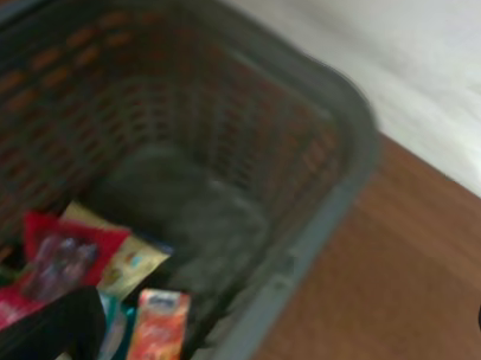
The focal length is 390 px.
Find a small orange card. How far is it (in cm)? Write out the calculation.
Pixel: (164, 304)
Edges: (135, 324), (184, 333)
Apparent span = √((184 - 135)² + (333 - 324)²) = 50 px
Physical span ≈ 5.2 cm
Distance = focal length · physical span / apparent span = 390 · 5.2 / 50 = 40.6 cm
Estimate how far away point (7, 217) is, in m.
0.389
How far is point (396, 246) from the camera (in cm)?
57.7
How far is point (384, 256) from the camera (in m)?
0.566
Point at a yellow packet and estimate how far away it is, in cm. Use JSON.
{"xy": [136, 259], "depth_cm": 41.7}
